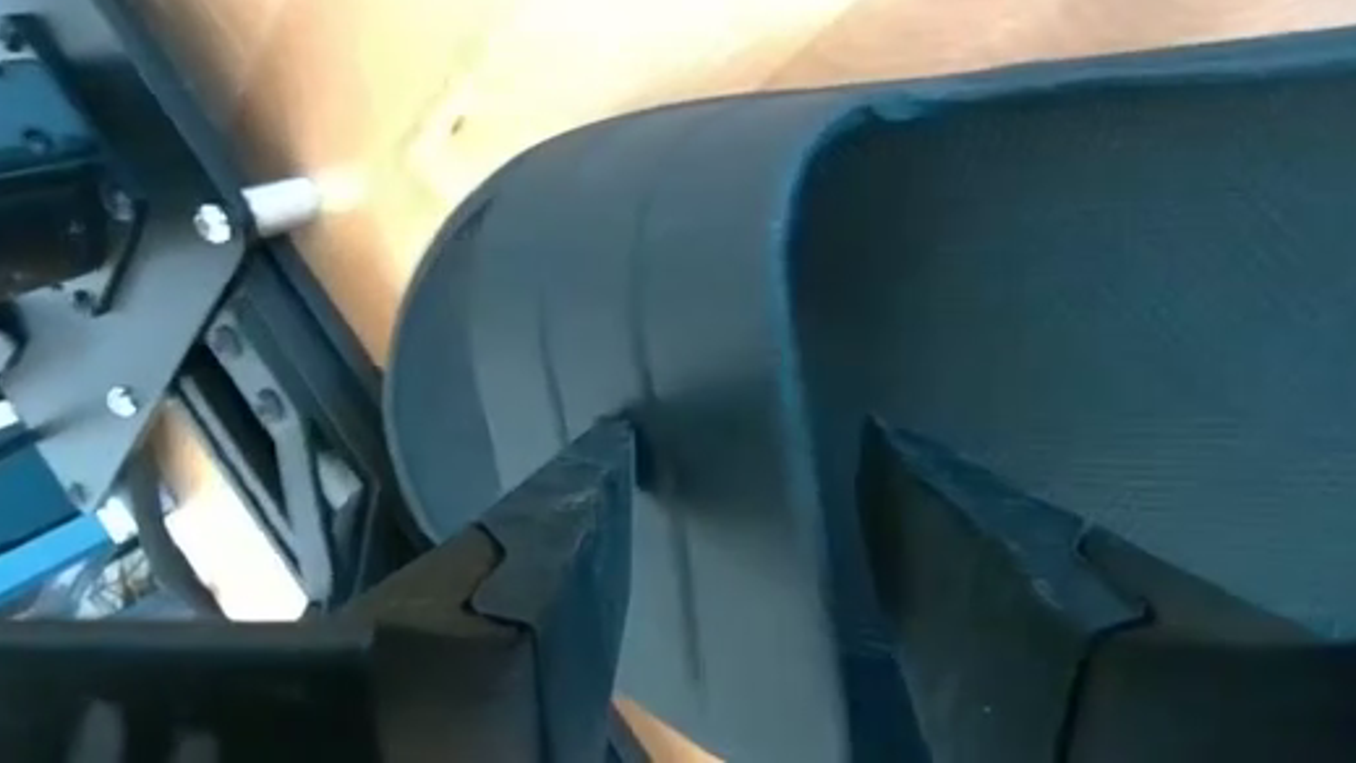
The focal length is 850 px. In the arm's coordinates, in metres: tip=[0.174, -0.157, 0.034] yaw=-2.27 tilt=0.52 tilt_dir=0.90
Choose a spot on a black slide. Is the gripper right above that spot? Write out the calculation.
Black slide: at (1059, 320)
Spot straight below the gripper: (726, 448)
Gap right in the image ≈ 0.034 m
Gap up in the image ≈ 0.011 m
Image right, in the arm's axes = (cos(yaw), sin(yaw)) = (cos(-2.27), sin(-2.27)) = (-0.644, -0.765)
Image up, in the arm's axes = (-sin(yaw), cos(yaw)) = (0.765, -0.644)
Move = gap right × image right + gap up × image up = 0.034 × (-0.644, -0.765) + 0.011 × (0.765, -0.644) = (-0.013, -0.033) m
Goal = tip + move = (0.174, -0.157) + (-0.013, -0.033) = (0.161, -0.190) m
Length of the move = √((-0.013)² + (-0.033)²) = 0.035 m
Lined up (within 0.02 m)? 0.035 ≥ 0.02, so no
